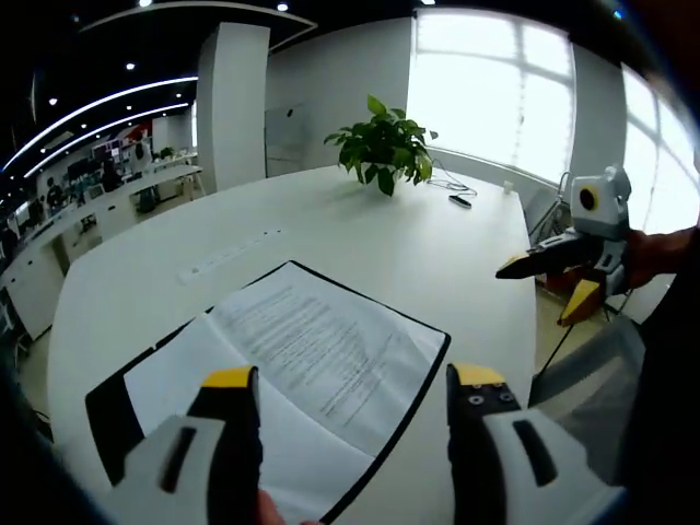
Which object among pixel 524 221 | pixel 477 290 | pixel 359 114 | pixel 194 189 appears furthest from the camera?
pixel 194 189

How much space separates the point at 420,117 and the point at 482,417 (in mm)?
2584

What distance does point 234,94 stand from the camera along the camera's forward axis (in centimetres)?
186.0

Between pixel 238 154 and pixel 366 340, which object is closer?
pixel 366 340

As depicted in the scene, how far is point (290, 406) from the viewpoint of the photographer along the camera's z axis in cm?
19.7

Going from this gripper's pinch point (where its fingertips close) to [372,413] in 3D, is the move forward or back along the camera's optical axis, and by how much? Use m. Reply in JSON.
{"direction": "forward", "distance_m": 0.080}

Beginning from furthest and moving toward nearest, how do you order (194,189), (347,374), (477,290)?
(194,189)
(477,290)
(347,374)

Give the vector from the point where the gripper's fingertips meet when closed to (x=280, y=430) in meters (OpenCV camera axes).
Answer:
(-0.074, 0.106, 0.058)

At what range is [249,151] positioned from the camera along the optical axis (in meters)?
2.441

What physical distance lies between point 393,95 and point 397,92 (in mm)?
64

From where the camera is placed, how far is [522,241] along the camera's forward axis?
605 millimetres

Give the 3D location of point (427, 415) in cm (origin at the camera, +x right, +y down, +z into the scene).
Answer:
(8.0, 16.5, 20.0)

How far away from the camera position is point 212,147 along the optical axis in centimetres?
200.8

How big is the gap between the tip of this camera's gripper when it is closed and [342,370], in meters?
0.140

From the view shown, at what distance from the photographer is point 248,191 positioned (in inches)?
34.35

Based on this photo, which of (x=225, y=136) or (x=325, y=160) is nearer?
(x=225, y=136)

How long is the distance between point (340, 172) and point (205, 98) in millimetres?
2243

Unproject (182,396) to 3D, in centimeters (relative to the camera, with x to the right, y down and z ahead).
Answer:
(-20.0, 15.8, 17.9)

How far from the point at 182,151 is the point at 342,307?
7.007m

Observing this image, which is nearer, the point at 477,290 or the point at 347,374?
the point at 347,374

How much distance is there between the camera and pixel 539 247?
0.682ft

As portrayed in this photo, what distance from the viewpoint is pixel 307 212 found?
667mm

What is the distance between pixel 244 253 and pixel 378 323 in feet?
1.072

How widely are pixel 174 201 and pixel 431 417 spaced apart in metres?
4.740

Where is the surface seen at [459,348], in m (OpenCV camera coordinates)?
(0.148, 0.119, 0.278)

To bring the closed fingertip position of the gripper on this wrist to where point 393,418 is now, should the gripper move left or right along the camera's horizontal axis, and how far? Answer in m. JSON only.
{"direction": "right", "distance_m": 0.037}

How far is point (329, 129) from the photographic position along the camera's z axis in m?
2.565
